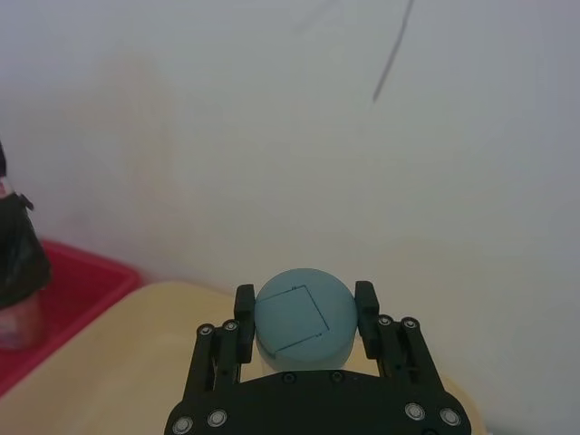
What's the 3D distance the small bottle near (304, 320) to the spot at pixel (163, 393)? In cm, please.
26.9
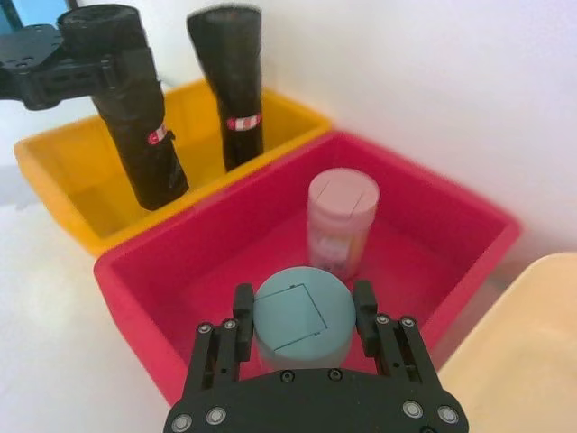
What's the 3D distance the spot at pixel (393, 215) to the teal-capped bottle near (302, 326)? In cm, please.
19.9
